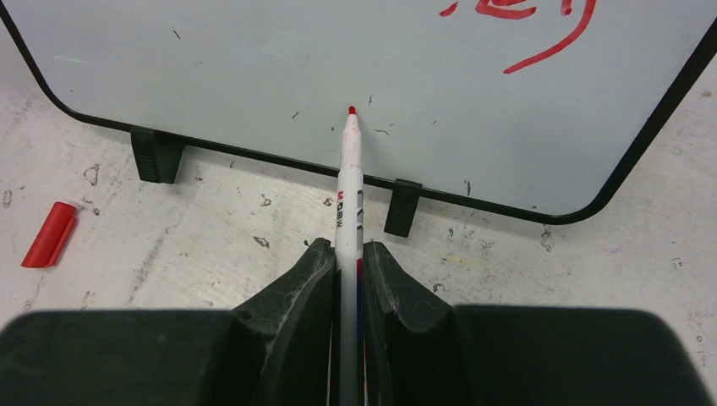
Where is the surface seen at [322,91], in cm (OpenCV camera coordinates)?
(-1.5, -4.9, 16.2)

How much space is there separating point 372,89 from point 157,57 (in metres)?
0.105

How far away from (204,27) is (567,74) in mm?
146

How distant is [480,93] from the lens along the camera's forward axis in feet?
0.472

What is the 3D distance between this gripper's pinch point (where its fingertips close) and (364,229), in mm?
60

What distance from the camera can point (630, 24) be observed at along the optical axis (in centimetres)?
11.6

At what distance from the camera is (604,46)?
0.398ft

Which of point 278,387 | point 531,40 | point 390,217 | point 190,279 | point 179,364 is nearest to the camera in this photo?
point 179,364

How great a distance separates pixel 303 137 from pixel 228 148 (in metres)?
0.046

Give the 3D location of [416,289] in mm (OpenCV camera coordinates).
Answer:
(15, 21, 90)

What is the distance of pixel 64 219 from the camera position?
224mm

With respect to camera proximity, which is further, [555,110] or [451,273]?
[451,273]

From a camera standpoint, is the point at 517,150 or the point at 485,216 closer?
the point at 517,150

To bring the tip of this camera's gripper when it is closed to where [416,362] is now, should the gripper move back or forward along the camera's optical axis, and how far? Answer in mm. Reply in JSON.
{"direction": "back", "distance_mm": 104}

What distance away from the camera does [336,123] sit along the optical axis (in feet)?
0.561

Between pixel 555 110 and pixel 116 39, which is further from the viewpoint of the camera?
pixel 116 39

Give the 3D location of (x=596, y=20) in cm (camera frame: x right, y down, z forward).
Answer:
(7.8, -5.9, 11.8)

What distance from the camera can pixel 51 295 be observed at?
22.1 cm

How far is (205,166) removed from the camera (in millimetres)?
225

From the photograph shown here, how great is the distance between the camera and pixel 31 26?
181 mm

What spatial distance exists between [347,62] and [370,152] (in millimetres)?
44

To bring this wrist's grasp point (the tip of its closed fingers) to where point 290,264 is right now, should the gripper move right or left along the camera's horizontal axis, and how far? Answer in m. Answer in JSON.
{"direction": "left", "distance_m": 0.034}

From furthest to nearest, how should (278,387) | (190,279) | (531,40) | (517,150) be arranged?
(190,279)
(517,150)
(531,40)
(278,387)

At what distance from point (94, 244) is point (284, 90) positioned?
0.529 feet

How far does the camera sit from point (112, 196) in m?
0.229

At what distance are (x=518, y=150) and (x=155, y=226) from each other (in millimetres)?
206

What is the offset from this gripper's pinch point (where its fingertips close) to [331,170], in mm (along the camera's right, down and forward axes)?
(-9, -35, 41)
